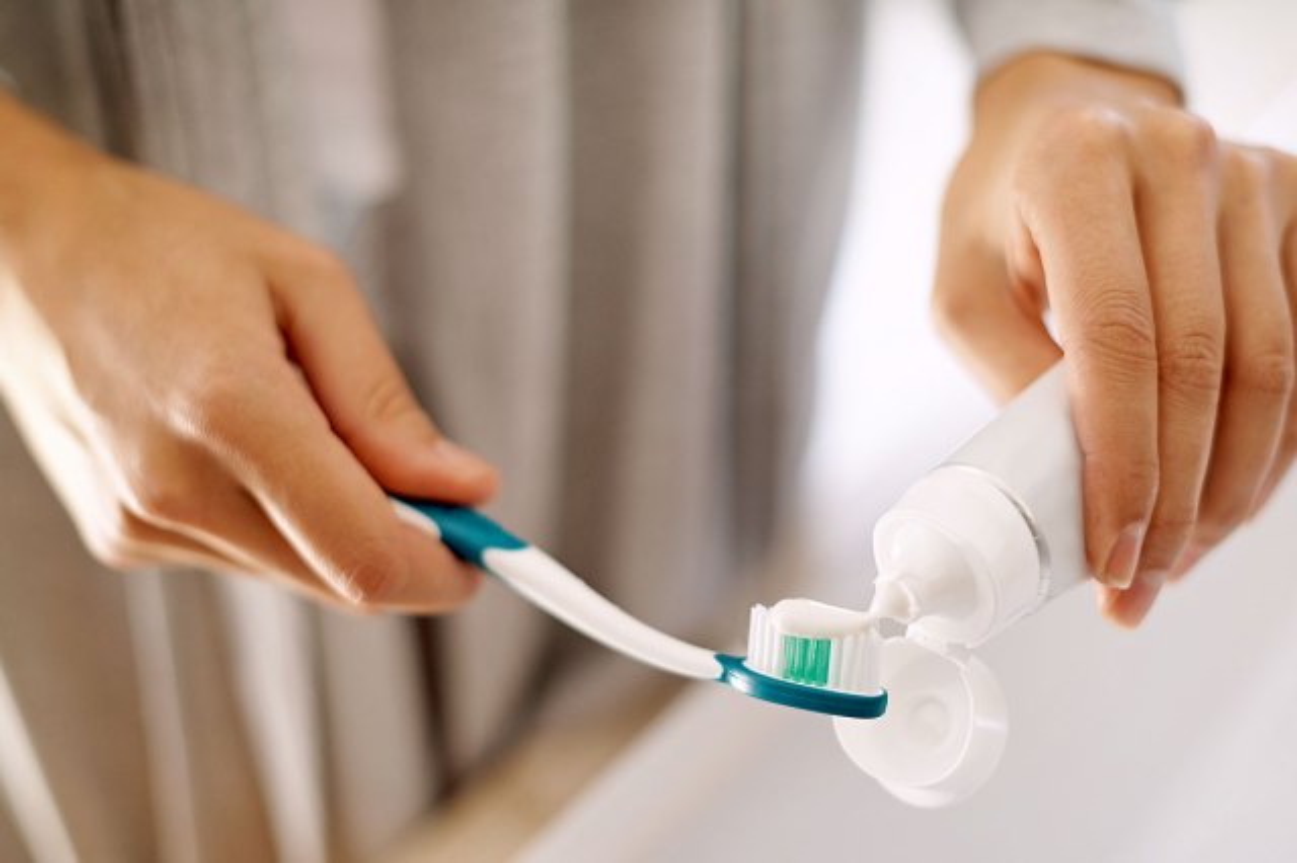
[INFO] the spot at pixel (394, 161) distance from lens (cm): 54.7
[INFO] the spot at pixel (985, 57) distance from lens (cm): 53.6
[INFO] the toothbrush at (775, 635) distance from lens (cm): 38.1
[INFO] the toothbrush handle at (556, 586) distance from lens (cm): 41.3
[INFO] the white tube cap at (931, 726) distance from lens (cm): 39.7
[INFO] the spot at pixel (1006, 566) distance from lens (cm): 36.9
